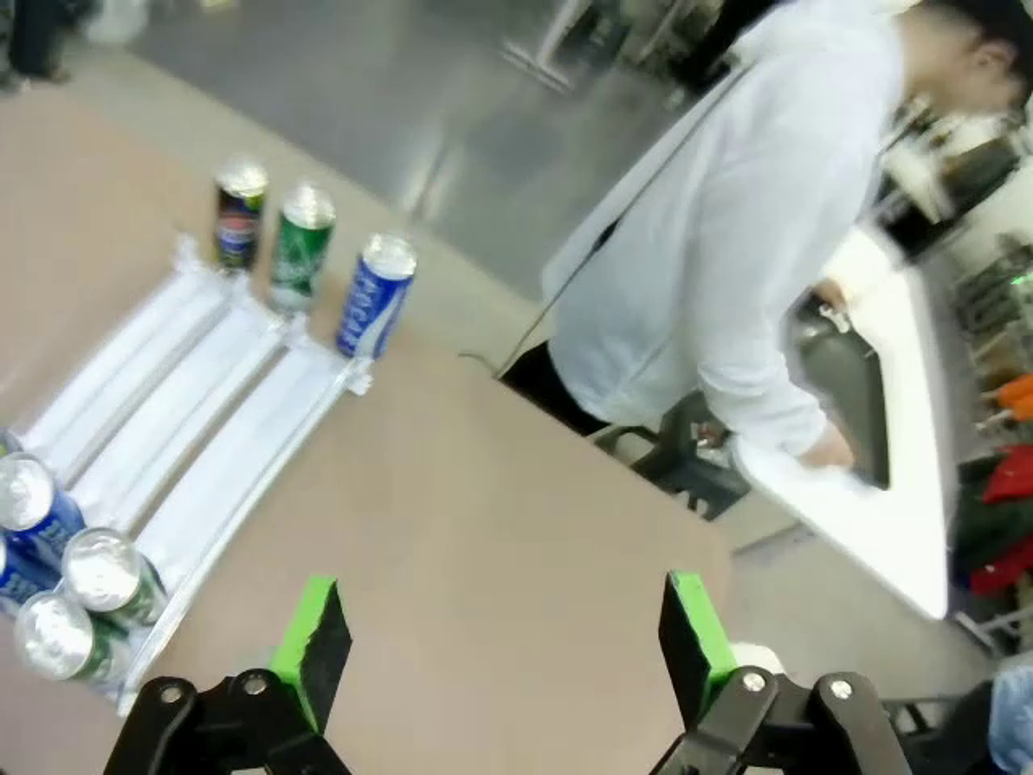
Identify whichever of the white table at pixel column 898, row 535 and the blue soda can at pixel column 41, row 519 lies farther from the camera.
the white table
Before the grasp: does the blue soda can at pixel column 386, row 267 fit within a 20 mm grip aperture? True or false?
false
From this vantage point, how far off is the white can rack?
451 mm
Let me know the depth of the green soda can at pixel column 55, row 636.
240 mm
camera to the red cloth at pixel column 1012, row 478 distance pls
2389 mm
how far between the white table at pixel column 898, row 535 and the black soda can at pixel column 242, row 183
1060 mm
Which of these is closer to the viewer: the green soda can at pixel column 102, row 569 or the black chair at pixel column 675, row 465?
the green soda can
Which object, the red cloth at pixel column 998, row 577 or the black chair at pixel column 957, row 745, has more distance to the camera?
the red cloth
